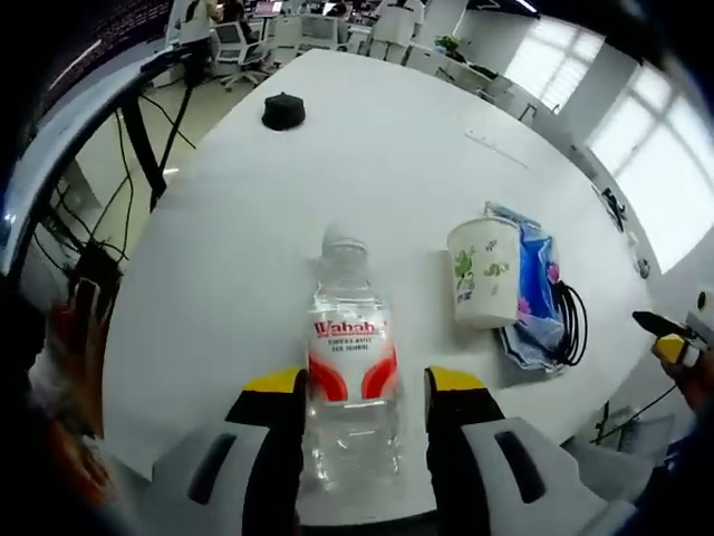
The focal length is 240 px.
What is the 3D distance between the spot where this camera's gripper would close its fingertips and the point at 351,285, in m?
0.041

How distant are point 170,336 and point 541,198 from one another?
0.638 metres

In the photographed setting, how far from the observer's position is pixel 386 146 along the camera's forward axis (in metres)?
0.305

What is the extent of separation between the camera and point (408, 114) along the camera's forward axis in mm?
395

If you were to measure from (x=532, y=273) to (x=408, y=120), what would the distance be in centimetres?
34.3

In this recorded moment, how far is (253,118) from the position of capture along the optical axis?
27.7 centimetres

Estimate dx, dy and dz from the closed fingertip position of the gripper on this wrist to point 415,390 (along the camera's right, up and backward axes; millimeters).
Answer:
(42, -45, -38)

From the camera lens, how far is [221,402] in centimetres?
12.3

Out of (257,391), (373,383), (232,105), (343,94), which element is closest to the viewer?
(257,391)

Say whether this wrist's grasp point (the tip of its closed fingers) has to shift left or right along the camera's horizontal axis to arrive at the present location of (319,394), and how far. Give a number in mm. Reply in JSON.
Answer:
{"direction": "left", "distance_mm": 20}

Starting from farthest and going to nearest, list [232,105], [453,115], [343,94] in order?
[232,105] > [453,115] > [343,94]

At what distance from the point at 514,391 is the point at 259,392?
9.03 inches

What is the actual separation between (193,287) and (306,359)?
10.9 centimetres

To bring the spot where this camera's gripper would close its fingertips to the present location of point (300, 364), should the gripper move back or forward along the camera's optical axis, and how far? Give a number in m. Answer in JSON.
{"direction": "forward", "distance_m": 0.028}

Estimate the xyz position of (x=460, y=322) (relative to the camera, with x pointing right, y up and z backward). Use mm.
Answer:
(79, -46, -182)

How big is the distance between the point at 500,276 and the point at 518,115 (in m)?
3.753

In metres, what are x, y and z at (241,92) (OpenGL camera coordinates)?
(-1.295, 1.829, -1.708)

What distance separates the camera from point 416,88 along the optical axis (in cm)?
52.9

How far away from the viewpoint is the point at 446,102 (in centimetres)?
53.5

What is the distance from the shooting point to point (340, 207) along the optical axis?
0.228 m

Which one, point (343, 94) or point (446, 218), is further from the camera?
point (343, 94)

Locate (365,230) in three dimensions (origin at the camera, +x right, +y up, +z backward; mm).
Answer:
(0, 34, -222)

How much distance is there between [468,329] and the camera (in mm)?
198

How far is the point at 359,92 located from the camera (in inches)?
15.94

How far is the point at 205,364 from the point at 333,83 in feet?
1.829

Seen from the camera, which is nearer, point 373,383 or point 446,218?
point 373,383

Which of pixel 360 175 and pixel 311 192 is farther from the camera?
pixel 360 175
